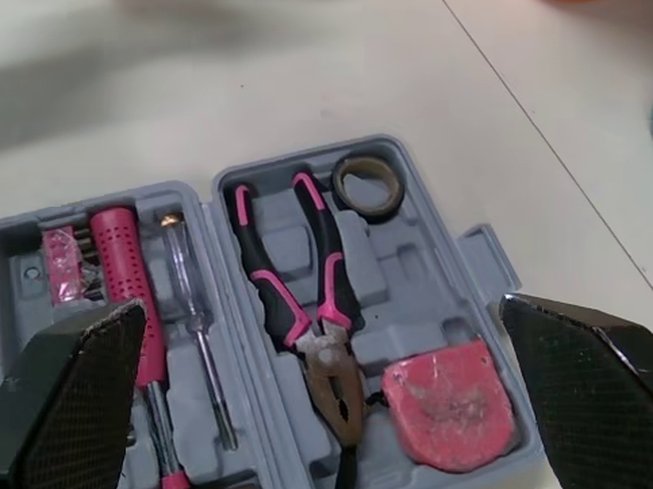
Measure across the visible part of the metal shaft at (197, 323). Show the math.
Actual size ≈ 13.0 cm
Edges: (170, 215), (229, 449)
Size in pixels = √((229 - 170)² + (449 - 215)²) = 241 px
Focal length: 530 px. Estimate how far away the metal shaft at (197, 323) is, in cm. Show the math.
Distance = focal length · actual size / size in pixels = 530 · 13.0 / 241 = 28.6 cm
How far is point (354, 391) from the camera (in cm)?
25.8
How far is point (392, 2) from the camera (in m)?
0.414
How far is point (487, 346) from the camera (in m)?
0.272
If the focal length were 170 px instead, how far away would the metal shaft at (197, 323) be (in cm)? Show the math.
Distance = focal length · actual size / size in pixels = 170 · 13.0 / 241 = 9.2 cm
